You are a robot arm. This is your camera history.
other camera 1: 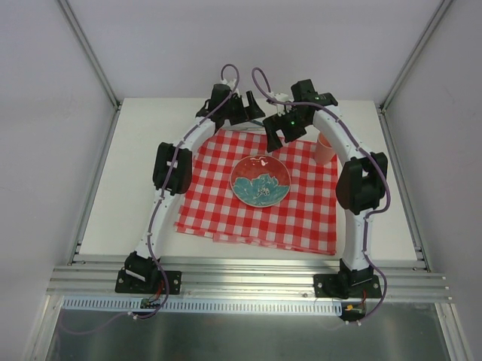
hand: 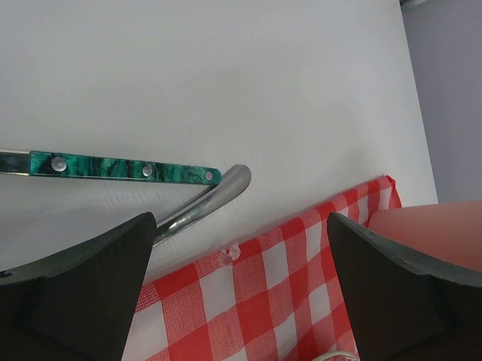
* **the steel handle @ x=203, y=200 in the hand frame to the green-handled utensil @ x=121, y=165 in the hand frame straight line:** 64 mm.
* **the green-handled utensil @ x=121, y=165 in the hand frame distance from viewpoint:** 170 mm.
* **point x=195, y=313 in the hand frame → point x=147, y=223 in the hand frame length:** 84 mm.
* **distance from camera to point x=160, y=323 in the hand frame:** 177 mm.
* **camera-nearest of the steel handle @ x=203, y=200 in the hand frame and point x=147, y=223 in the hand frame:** Point x=147, y=223 in the hand frame.
